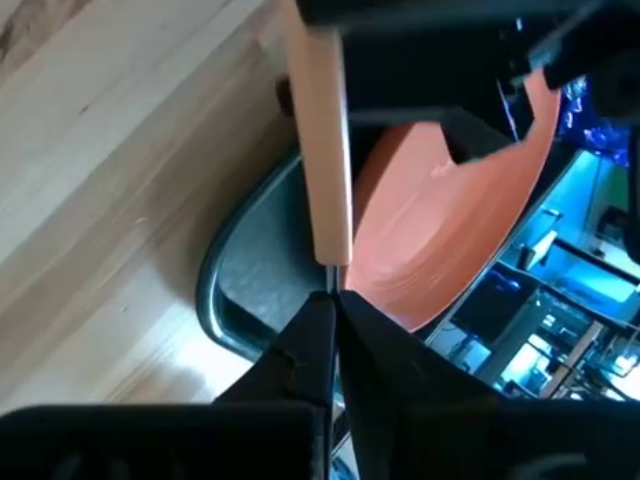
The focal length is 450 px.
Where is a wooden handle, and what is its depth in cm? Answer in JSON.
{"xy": [311, 44], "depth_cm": 7.6}
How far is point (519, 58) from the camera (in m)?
0.138
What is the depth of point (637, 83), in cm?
12.2
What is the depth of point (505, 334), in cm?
274.3
